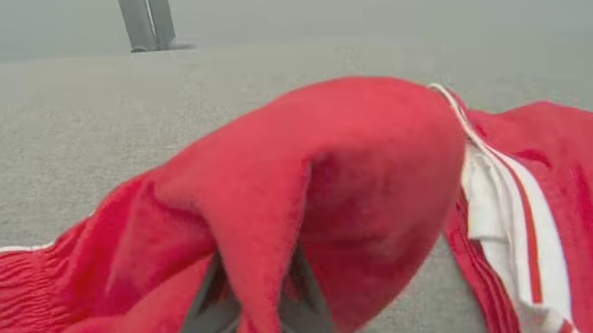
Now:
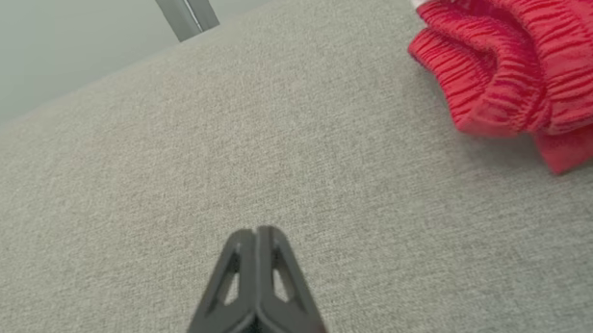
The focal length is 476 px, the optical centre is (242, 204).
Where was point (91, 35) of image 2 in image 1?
[38, 1]
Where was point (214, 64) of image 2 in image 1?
[138, 99]
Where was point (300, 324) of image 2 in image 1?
on the gripper
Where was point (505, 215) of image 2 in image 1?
out of view
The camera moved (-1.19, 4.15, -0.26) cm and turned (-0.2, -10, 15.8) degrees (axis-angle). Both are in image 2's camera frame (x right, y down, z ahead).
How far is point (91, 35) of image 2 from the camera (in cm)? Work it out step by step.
In image 1: (38, 1)
Lens distortion: small
Without the rotation = (38, 1) rotated by (0.2, 10, -15.8) degrees = (86, 61)
Disparity in y = 61 − 35 = 26 px
Pixels from centre = 61 − 204 = -143 px
Depth = (focal length × move down − pixels from centre × move ahead) ÷ disparity = (476 × 4.15 − (-143) × (-0.26)) ÷ 26 = (1975.4 − 37.18) ÷ 26 = 1938.22 ÷ 26 = 74.5 cm
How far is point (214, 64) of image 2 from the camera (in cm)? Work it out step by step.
In image 1: (138, 99)
Lens distortion: small
Without the rotation = (138, 99) rotated by (0.2, 10, -15.8) degrees = (198, 120)
Disparity in y = 120 − 64 = 56 px
Pixels from centre = 120 − 204 = -84 px
Depth = (focal length × move down − pixels from centre × move ahead) ÷ disparity = (476 × 4.15 − (-84) × (-0.26)) ÷ 56 = (1975.4 − 21.84) ÷ 56 = 1953.56 ÷ 56 = 34.9 cm
